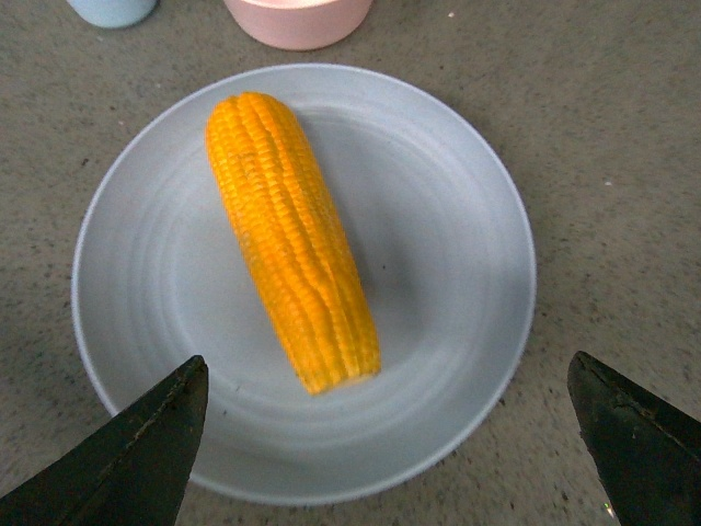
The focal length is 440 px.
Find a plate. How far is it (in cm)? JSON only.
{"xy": [432, 210], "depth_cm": 24.1}
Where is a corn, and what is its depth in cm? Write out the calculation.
Pixel: (278, 205)
Opposite edges: (243, 258), (340, 221)
Size in pixels = √((340 − 243)² + (258 − 221)²) = 104 px
Actual size ≈ 4.7 cm
Depth = focal length × actual size / size in pixels = 440 × 4.7 / 104 = 19.9 cm
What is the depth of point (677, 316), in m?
0.23
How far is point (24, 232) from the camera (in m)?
0.24
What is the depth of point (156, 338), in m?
0.22
